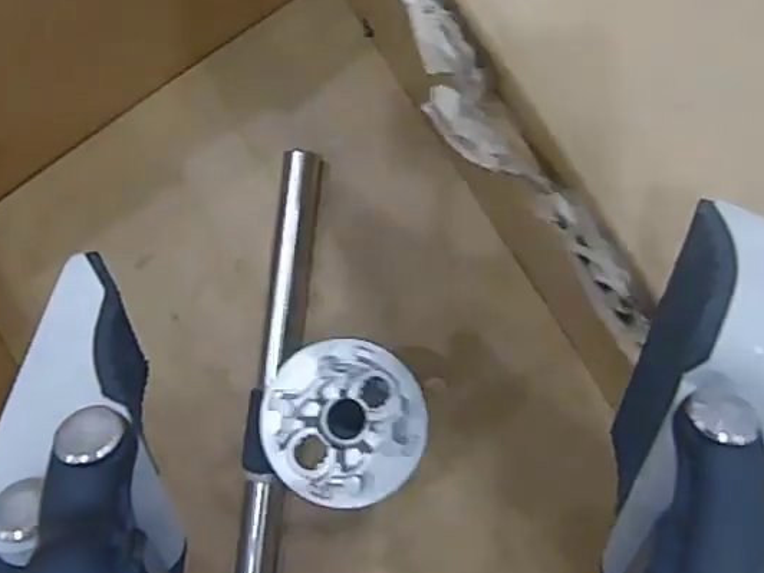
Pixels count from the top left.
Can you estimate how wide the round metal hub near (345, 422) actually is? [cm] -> About 5.8 centimeters across.
